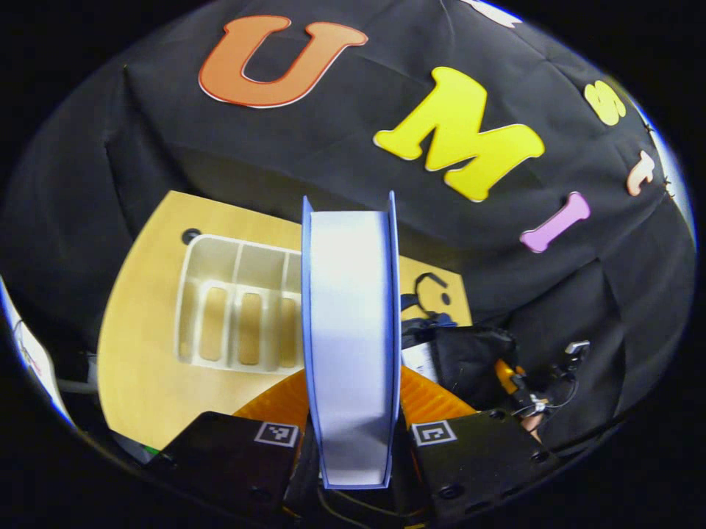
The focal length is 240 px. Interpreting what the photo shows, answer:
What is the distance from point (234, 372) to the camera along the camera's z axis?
1.225ft

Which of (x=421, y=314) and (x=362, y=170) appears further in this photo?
(x=421, y=314)

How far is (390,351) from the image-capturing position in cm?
9.6

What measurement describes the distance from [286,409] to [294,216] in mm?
602

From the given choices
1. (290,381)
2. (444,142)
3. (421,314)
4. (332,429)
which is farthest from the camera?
(421,314)

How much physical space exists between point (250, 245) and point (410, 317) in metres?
0.485

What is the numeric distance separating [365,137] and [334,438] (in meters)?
0.493

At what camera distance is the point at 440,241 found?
681 millimetres

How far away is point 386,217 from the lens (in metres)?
0.107

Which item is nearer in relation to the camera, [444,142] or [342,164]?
[444,142]

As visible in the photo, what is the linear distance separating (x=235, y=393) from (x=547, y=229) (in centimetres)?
95.7

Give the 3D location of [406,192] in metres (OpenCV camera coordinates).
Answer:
(0.125, -0.193, 0.514)

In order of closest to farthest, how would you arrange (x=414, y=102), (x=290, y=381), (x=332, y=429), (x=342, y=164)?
(x=332, y=429), (x=290, y=381), (x=414, y=102), (x=342, y=164)

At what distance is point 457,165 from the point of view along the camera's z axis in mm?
423

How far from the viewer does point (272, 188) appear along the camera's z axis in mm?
523

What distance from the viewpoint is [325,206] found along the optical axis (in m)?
0.580

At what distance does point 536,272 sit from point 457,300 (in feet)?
1.363

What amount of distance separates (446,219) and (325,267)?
566mm

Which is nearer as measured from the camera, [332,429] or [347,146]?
[332,429]

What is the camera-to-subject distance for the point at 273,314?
0.480 meters

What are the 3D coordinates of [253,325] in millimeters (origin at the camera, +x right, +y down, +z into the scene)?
(-210, 146, 445)

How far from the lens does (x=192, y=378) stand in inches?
12.62

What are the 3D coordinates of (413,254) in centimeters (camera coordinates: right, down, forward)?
(20.2, -3.8, 75.9)
